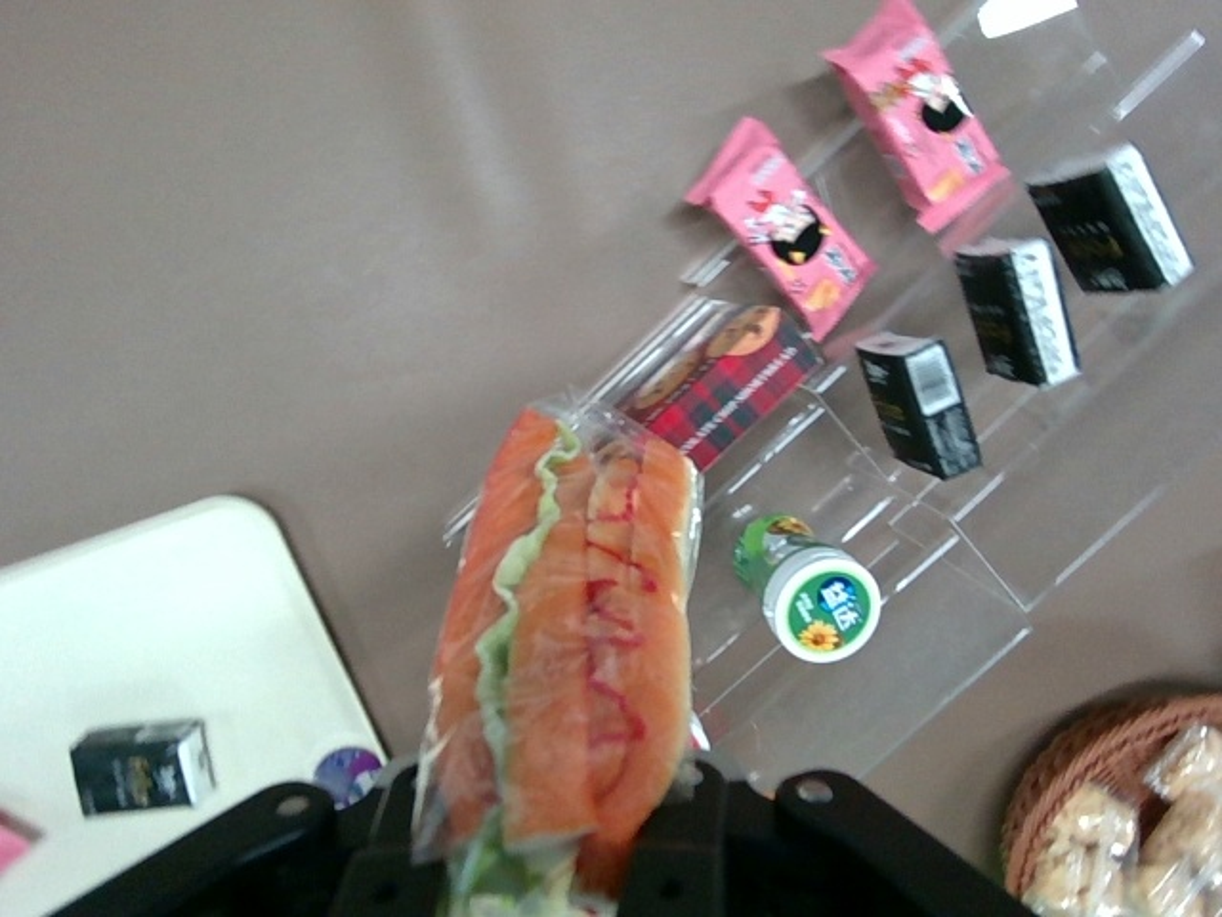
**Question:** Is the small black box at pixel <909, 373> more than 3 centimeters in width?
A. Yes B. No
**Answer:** A. Yes

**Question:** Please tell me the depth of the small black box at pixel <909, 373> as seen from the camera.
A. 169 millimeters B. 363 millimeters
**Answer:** B. 363 millimeters

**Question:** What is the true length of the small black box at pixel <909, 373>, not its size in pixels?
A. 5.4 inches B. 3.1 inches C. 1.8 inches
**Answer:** B. 3.1 inches

